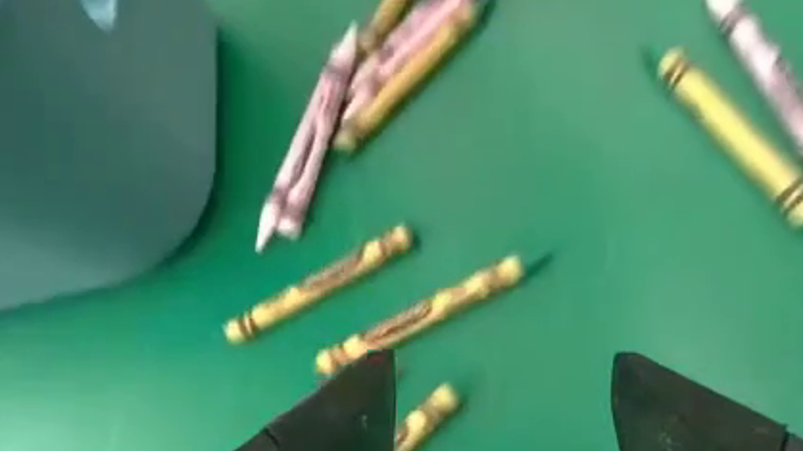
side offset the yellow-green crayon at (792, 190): right: 0.100 m
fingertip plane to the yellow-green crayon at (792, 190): 0.100 m
